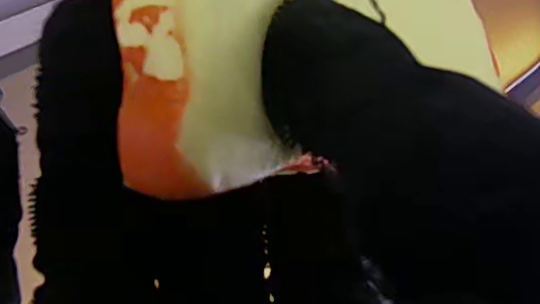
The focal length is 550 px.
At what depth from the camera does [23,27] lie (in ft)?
1.48

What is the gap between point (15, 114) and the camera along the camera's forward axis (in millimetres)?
444

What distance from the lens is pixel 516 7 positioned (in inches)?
37.37

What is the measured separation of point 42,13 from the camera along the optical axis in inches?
18.17
